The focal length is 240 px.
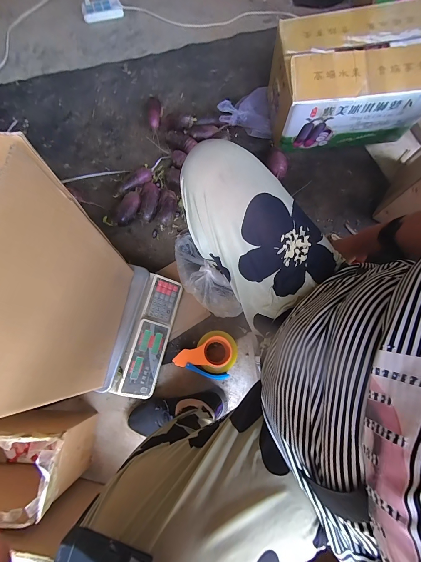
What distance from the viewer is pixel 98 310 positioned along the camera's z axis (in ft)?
1.645

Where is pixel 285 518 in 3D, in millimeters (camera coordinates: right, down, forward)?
(87, 278, 285)

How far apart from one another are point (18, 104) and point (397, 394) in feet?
4.495

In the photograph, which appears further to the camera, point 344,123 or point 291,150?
point 291,150

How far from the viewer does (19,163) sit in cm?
27.1

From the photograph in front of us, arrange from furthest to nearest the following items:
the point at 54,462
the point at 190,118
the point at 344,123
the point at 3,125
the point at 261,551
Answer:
1. the point at 3,125
2. the point at 190,118
3. the point at 344,123
4. the point at 54,462
5. the point at 261,551

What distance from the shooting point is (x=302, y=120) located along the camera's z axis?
0.761m

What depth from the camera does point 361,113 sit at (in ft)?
2.435

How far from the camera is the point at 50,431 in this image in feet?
1.575

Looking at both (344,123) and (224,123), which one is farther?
(224,123)

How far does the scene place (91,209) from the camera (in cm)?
83.3

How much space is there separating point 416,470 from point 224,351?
1.888 feet

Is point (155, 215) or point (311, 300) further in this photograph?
point (155, 215)

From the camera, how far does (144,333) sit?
25.74 inches

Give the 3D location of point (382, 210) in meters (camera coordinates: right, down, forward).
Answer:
(0.560, -0.230, 0.795)

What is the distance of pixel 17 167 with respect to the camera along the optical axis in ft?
0.885

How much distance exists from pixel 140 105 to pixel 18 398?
104.7 cm

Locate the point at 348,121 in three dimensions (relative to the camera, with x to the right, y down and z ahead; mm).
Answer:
(435, -501, 768)

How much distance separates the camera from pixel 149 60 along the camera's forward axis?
1021 millimetres

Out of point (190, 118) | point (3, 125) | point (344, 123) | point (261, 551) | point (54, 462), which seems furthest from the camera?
point (3, 125)

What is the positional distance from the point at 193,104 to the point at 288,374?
1078 mm

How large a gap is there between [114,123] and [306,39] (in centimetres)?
69.4

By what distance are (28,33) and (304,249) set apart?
4.858 ft
